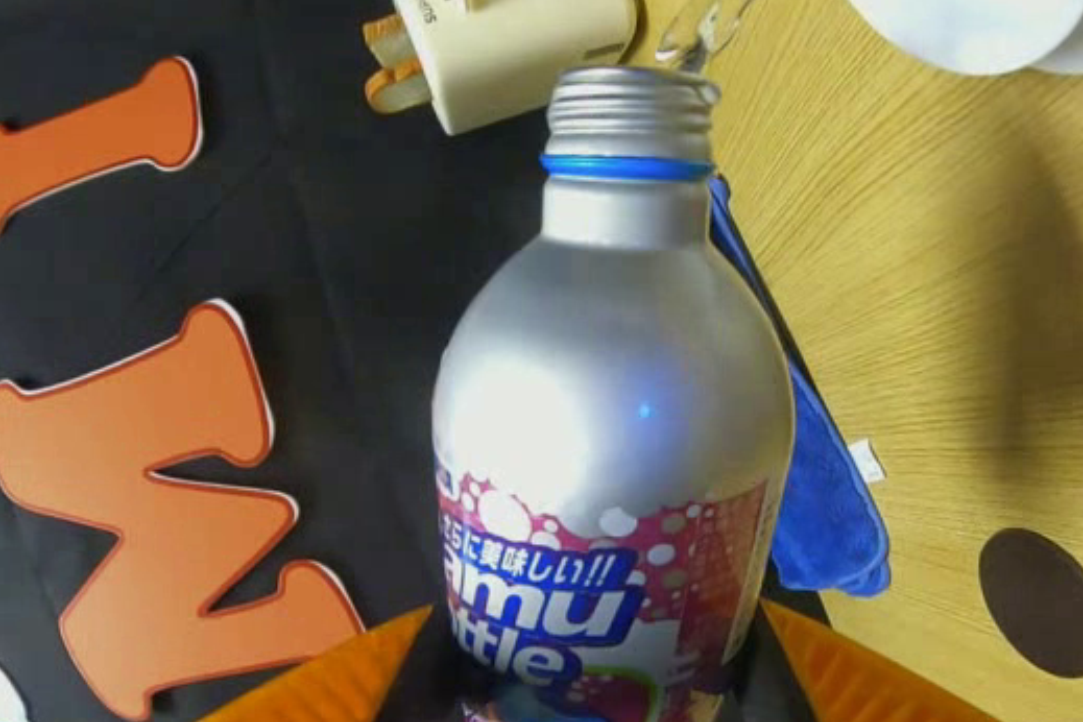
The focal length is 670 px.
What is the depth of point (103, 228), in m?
0.508
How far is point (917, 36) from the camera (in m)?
0.131
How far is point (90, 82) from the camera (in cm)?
47.2
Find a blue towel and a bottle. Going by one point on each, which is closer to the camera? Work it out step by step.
Blue towel: pixel (852, 570), depth ≈ 40.3 cm
Bottle: pixel (612, 403), depth ≈ 8.8 cm
Compare the depths: 8.8 < 40.3
Closer to the camera: bottle
